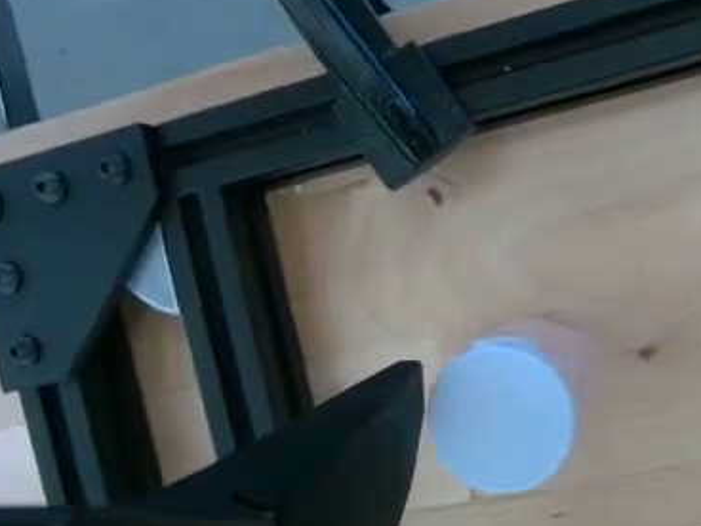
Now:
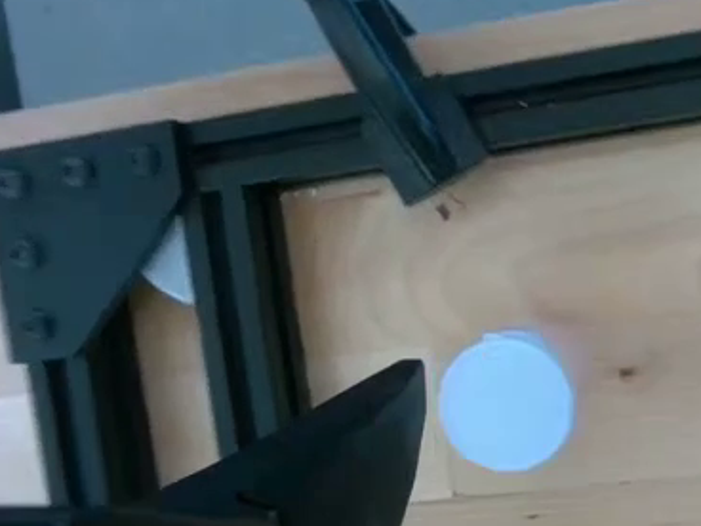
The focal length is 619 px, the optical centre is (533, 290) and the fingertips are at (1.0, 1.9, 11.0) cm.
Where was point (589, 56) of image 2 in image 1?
[570, 8]
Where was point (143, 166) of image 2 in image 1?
[116, 175]
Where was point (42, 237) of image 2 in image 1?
[21, 259]
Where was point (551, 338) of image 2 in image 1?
[560, 323]
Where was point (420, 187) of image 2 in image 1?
[403, 170]
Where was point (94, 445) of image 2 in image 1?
[93, 470]
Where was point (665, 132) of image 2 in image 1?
[666, 85]
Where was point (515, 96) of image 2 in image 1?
[494, 61]
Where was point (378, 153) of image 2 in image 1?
[355, 137]
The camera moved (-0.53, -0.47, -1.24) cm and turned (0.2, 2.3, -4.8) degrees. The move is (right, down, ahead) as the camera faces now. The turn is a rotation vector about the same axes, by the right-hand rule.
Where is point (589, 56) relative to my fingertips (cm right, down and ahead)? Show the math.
Match in image 1: (570, 8)
Lens distortion: small
Corrected for the turn = (570, 8) rotated by (-0.2, -2.3, 4.8) degrees = (568, 14)
Parallax in y = 14 - 56 = -42 px
Pixels from centre = 14 - 290 = -276 px
Depth = (focal length * move down - pixels from centre * move ahead) / parallax = (619 * (-0.47) - (-276) * (-1.24)) / (-42) = (-290.93 - 342.24) / (-42) = -633.17 / (-42) = 15.1 cm
Right of the camera = (x - centre x) * depth / focal length = (589 - 533) * 15.1 / 619 = 1.4 cm
Down from the camera = (y - centre y) * depth / focal length = (56 - 290) * 15.1 / 619 = -5.7 cm
From the fingertips = (right, down, depth) - fingertips = (1.4, -5.7, 15.1) - (1.0, 1.9, 11.0) = (0.4, -7.6, 4.1) cm
Between the fingers? no
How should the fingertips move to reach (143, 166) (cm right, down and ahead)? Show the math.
Match in image 1: (116, 175)
Lens distortion: small
Corrected for the turn = (116, 175) rotated by (-0.2, -2.3, 4.8) degrees = (91, 138)
Parallax in x = 91 - 143 = -52 px
Pixels from centre = 91 - 533 = -442 px
Depth = (focal length * move right - pixels from centre * move ahead) / parallax = (619 * (-0.53) - (-442) * (-1.24)) / (-52) = (-328.07 - 548.08) / (-52) = -876.15 / (-52) = 16.8 cm
Right of the camera = (x - centre x) * depth / focal length = (143 - 533) * 16.8 / 619 = -10.6 cm
Down from the camera = (y - centre y) * depth / focal length = (166 - 290) * 16.8 / 619 = -3.4 cm
From the fingertips = (right, down, depth) - fingertips = (-10.6, -3.4, 16.8) - (1.0, 1.9, 11.0) = (-11.6, -5.3, 5.8) cm
Between the fingers? no
